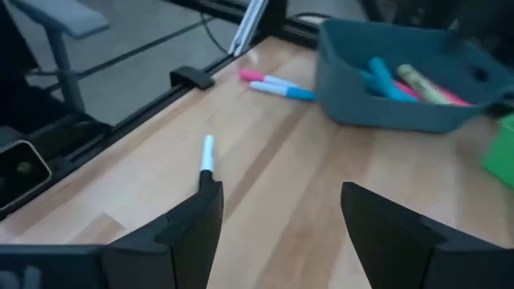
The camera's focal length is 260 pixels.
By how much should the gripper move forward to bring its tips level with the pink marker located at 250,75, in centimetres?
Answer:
27.2 cm ahead.
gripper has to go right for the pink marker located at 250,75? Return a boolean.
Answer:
false
